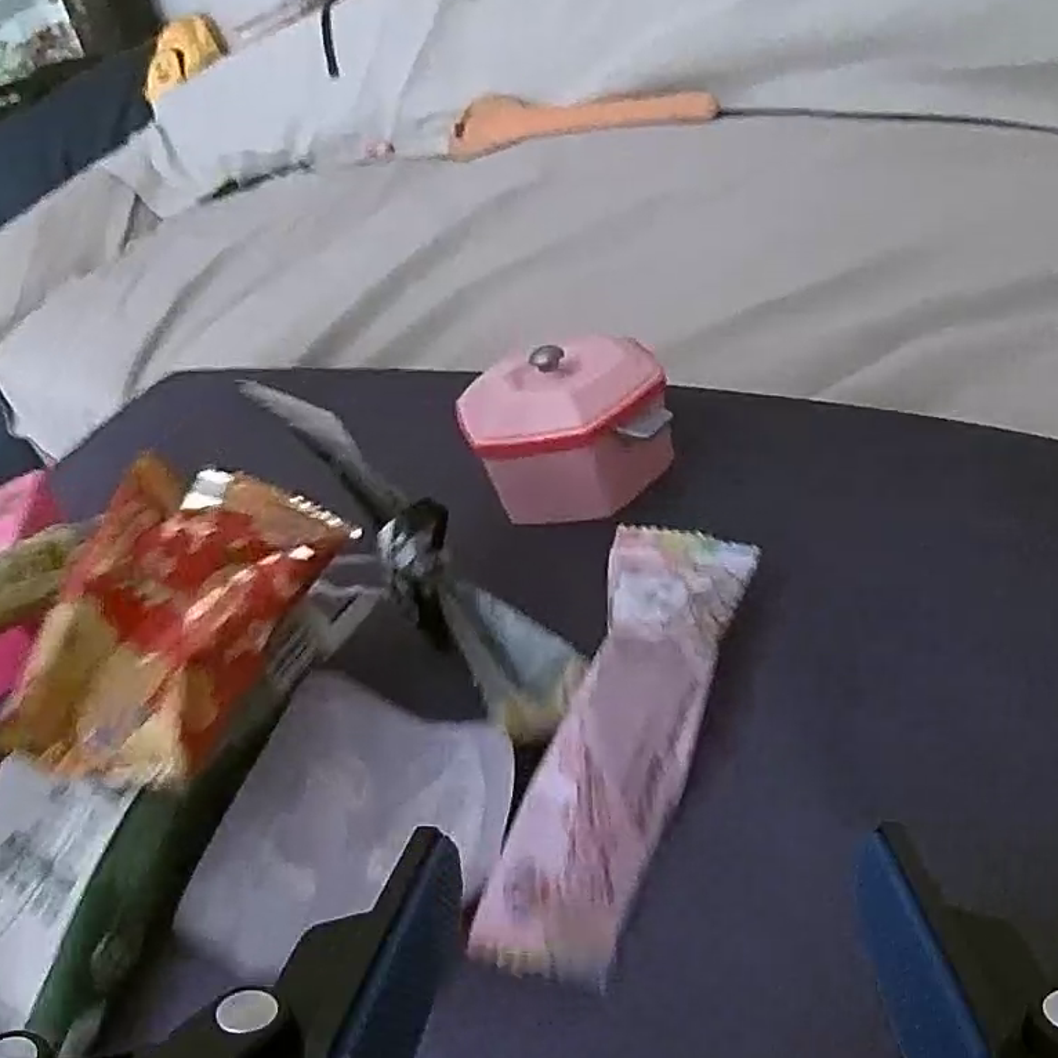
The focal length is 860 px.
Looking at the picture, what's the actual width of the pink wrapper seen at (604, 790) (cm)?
Around 2.9 centimetres across.
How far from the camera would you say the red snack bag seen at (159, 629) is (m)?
The depth is 0.177 metres.
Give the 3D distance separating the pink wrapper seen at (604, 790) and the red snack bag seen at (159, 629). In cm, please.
About 11.1 centimetres apart.
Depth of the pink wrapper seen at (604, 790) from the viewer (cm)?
Roughly 17.5 centimetres from the viewpoint.
